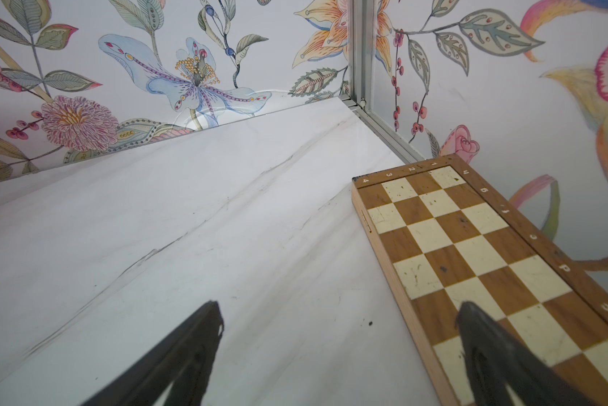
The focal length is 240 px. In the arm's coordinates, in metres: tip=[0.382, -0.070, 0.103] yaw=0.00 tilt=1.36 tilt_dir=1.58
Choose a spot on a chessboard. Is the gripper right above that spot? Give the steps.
Chessboard: at (456, 245)
Spot straight below the gripper: (346, 388)
Offset right in the picture ~ 0.088 m
Offset up in the picture ~ 0.074 m
Picture right, in the arm's axes = (cos(yaw), sin(yaw)) = (cos(0.00), sin(0.00)) = (1.000, 0.000)
Picture up, in the arm's axes = (-sin(yaw), cos(yaw)) = (0.000, 1.000)
Move = offset right * picture right + offset up * picture up = 0.088 * (1.000, 0.000) + 0.074 * (0.000, 1.000) = (0.088, 0.074) m
New position = tip + move = (0.382, -0.070) + (0.088, 0.074) = (0.470, 0.004) m
Length of the move = sqrt(0.088**2 + 0.074**2) = 0.115 m
Lined up (within 0.02 m)? 0.115 >= 0.02, so no
